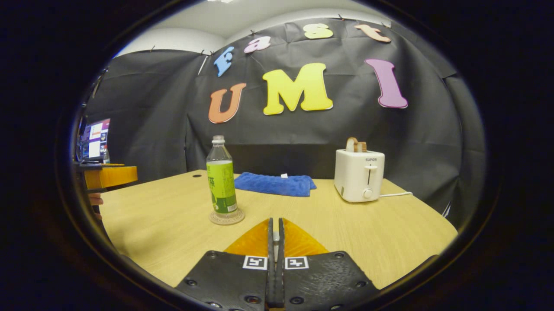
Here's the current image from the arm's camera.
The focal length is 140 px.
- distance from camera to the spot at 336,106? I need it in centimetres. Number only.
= 56.6
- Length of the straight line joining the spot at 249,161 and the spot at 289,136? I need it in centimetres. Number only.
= 30.5
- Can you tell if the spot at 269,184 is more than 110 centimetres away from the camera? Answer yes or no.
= no
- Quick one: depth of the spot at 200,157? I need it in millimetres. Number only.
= 1107
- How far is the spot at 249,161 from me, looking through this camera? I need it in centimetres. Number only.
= 86.2
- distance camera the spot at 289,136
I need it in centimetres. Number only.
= 71.5
